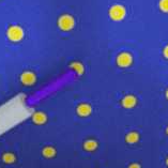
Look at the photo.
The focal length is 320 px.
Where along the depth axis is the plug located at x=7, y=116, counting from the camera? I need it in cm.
9.3 cm
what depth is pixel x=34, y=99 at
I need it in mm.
92 mm
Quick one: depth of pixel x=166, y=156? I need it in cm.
11.4 cm
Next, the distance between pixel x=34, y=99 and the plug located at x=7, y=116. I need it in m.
0.009 m
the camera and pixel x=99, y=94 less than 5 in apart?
yep
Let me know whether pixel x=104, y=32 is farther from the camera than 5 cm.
yep
